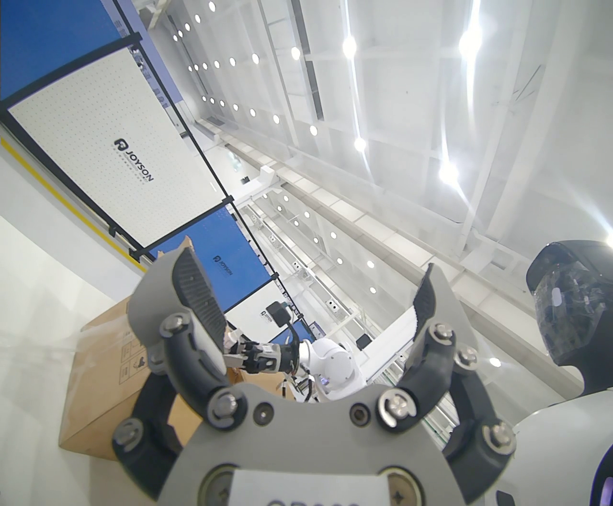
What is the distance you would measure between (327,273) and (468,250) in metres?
4.118

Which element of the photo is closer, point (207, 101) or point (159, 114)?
point (159, 114)

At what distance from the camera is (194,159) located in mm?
2182

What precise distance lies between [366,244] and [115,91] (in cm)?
576.5

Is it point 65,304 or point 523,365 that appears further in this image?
point 523,365

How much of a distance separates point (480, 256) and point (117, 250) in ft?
19.362

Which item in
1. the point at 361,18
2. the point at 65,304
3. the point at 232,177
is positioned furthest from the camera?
the point at 232,177

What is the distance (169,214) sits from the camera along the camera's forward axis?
2.332 metres

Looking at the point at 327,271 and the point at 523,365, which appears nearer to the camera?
the point at 523,365

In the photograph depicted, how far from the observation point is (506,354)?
442.7 centimetres

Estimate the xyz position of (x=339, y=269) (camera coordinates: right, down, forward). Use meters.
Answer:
(0.931, 0.556, 7.797)

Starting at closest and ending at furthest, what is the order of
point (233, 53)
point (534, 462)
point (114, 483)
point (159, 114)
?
point (534, 462), point (114, 483), point (159, 114), point (233, 53)

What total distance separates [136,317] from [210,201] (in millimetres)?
2695

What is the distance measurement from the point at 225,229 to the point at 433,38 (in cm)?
388.8

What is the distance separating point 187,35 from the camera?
6979 millimetres

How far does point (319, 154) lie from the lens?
20.991 feet

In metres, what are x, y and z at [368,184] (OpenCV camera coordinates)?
(1.414, -1.716, 5.729)

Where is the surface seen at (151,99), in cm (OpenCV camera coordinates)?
(-130.9, -124.5, 175.8)

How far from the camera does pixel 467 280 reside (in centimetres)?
497.3

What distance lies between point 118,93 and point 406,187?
4978 millimetres

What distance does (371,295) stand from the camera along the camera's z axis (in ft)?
23.381

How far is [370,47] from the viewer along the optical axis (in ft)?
12.086

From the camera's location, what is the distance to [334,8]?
3650 millimetres
